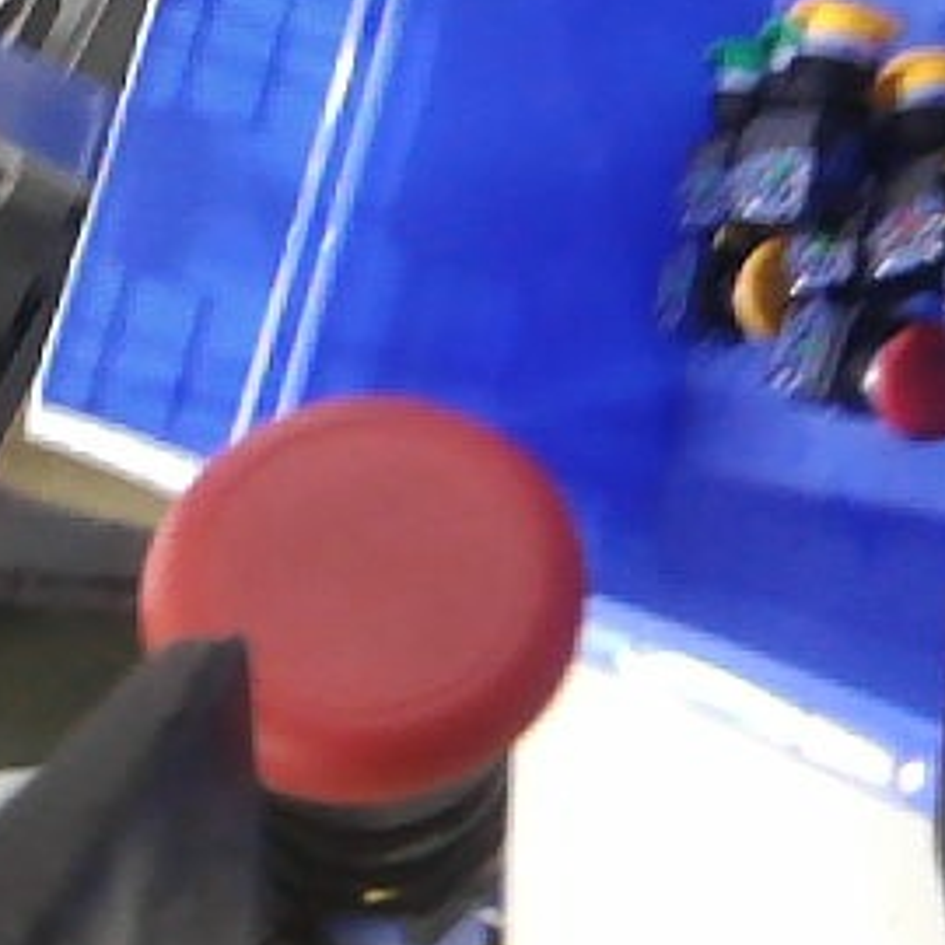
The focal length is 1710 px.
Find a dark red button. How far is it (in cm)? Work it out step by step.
Location: (390, 551)
Endpoints: (245, 443), (509, 746)
Size in pixels = sqrt((509 - 245)**2 + (746 - 443)**2) = 402 px
Physical size ~ 3.3 cm
Depth = focal length * physical size / size in pixels = 1710 * 3.3 / 402 = 14.0 cm
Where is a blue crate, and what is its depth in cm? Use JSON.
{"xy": [190, 271], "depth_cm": 107.0}
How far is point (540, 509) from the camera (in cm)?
14.0
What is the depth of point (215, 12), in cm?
107.1
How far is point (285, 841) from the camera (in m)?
0.156
